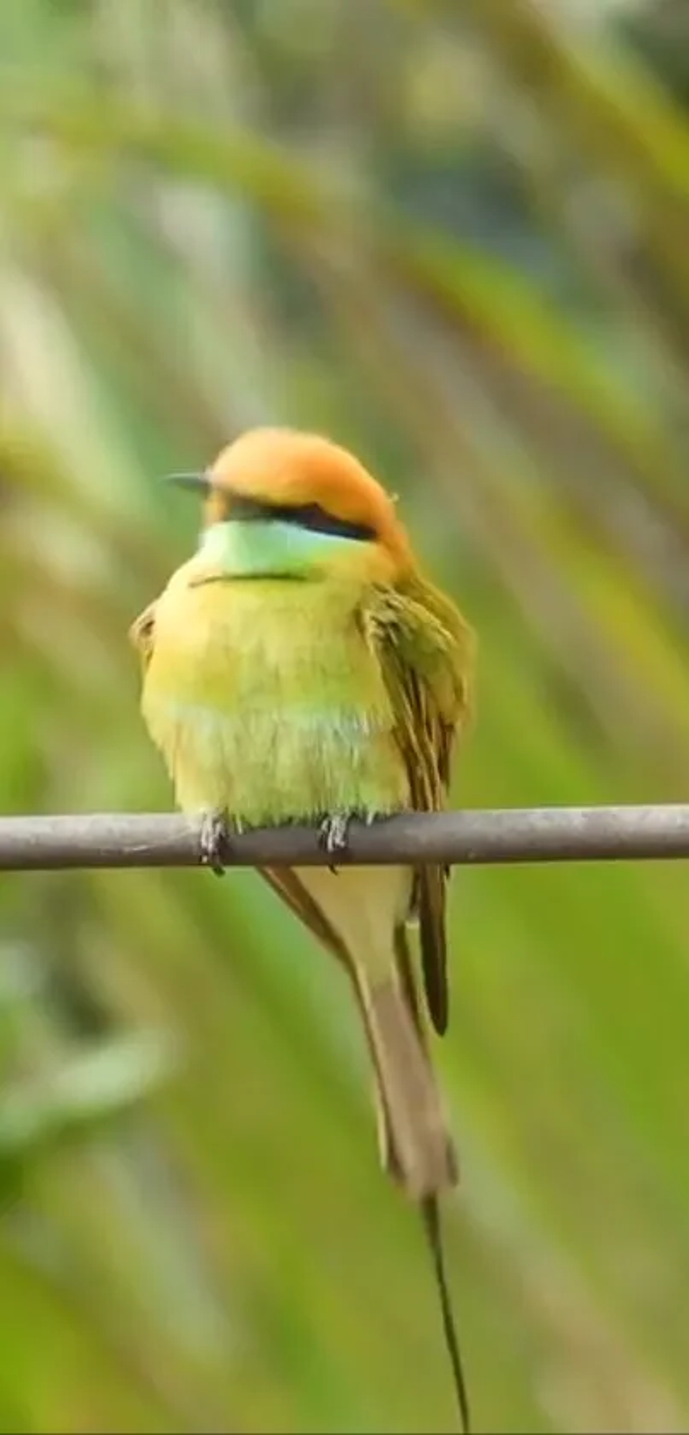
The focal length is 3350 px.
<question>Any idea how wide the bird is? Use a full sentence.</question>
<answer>The estimated width of the bird is 6.0 centimeters.</answer>
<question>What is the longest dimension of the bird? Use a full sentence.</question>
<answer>In the real world, the longest dimension of the bird is about 19.7 centimeters.</answer>
